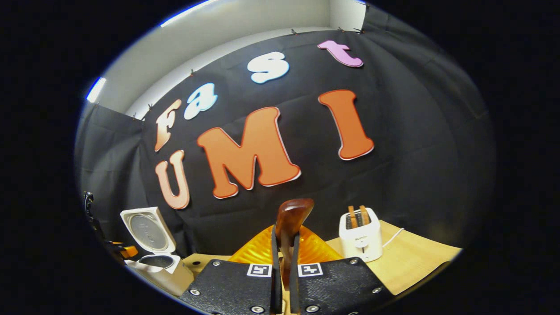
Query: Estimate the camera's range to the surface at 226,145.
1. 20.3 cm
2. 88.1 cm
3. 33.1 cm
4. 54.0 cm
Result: 4. 54.0 cm
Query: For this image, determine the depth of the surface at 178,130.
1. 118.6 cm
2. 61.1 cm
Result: 2. 61.1 cm
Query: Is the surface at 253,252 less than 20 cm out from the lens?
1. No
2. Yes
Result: 2. Yes
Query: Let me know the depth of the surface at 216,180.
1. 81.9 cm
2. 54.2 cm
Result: 2. 54.2 cm
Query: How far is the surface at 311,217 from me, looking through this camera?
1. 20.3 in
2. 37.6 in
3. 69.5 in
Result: 1. 20.3 in
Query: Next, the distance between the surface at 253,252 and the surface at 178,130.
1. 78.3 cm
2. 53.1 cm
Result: 1. 78.3 cm
